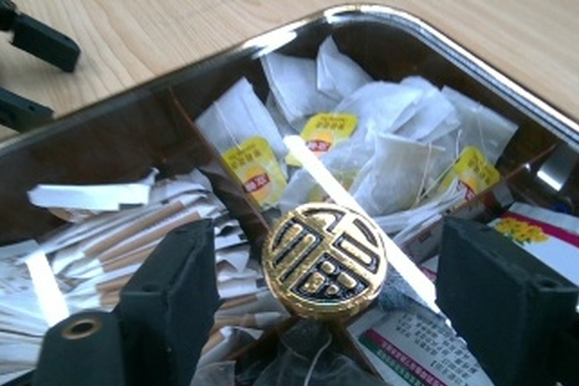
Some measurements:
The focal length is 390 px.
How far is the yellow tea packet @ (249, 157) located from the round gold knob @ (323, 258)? 101 mm
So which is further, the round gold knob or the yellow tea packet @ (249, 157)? the yellow tea packet
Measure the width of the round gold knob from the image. 29 mm
